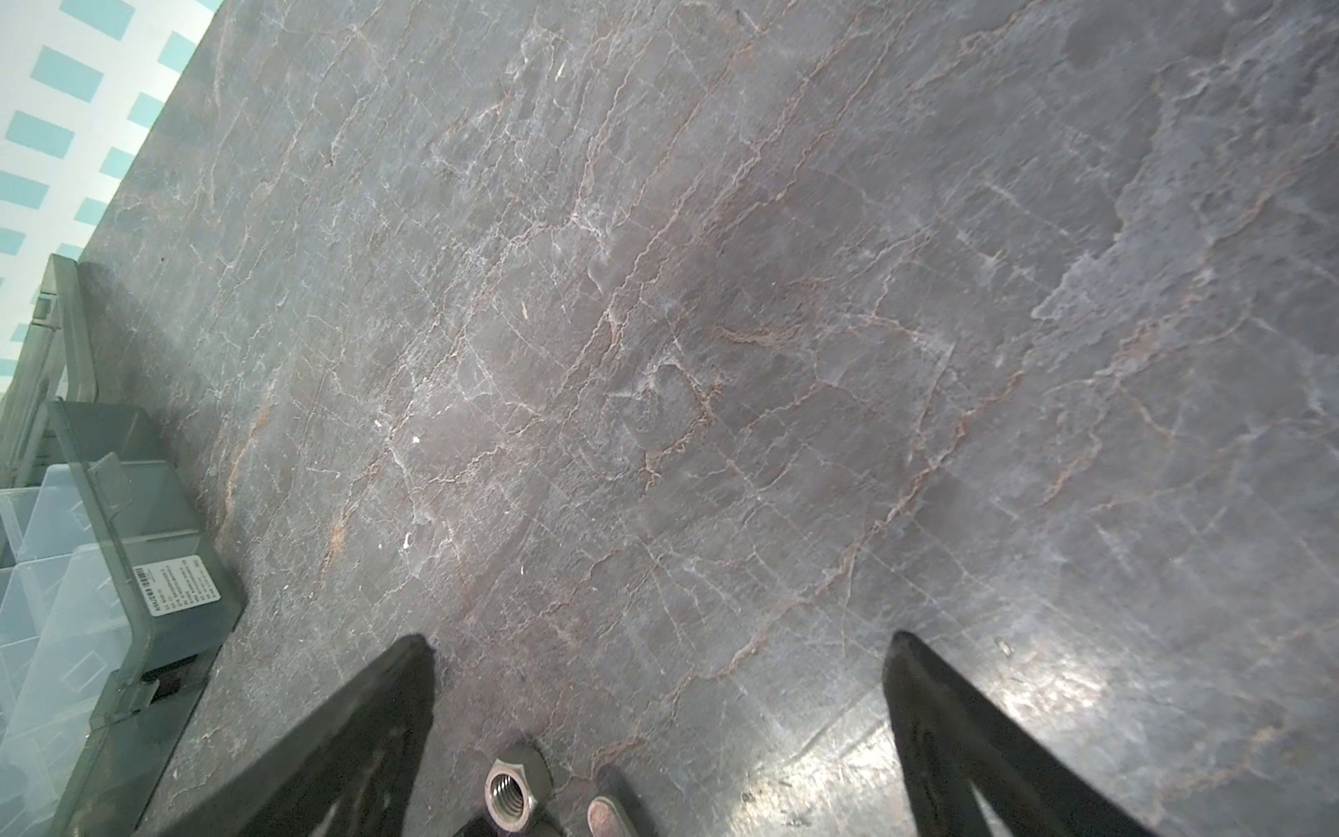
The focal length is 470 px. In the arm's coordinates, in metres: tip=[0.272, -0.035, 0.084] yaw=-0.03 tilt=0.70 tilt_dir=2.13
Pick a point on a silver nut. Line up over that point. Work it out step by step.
Silver nut: at (518, 786)
Going straight down, the gripper lands at: (746, 576)
Offset right in the image: about -0.098 m
Offset up in the image: about -0.089 m
Image right, in the arm's axes = (cos(yaw), sin(yaw)) = (cos(-0.03), sin(-0.03)) = (1.000, -0.030)
Image up, in the arm's axes = (-sin(yaw), cos(yaw)) = (0.030, 1.000)
Move = offset right * image right + offset up * image up = -0.098 * (1.000, -0.030) + (-0.089) * (0.030, 1.000) = (-0.101, -0.086) m
Goal = tip + move = (0.272, -0.035) + (-0.101, -0.086) = (0.171, -0.121) m
Distance to move = sqrt((-0.101)^2 + (-0.086)^2) = 0.133 m
Lined up before moving (within 0.02 m)? 0.133 >= 0.02, so no
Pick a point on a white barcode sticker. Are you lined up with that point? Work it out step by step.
White barcode sticker: at (174, 582)
Going straight down, the gripper lands at: (746, 576)
Offset right in the image: about -0.324 m
Offset up in the image: about -0.028 m
Image right, in the arm's axes = (cos(yaw), sin(yaw)) = (cos(-0.03), sin(-0.03)) = (1.000, -0.030)
Image up, in the arm's axes = (-sin(yaw), cos(yaw)) = (0.030, 1.000)
Move = offset right * image right + offset up * image up = -0.324 * (1.000, -0.030) + (-0.028) * (0.030, 1.000) = (-0.325, -0.018) m
Goal = tip + move = (0.272, -0.035) + (-0.325, -0.018) = (-0.053, -0.053) m
Distance to move = sqrt((-0.325)^2 + (-0.018)^2) = 0.325 m
Lined up (within 0.02 m)? 0.325 >= 0.02, so no
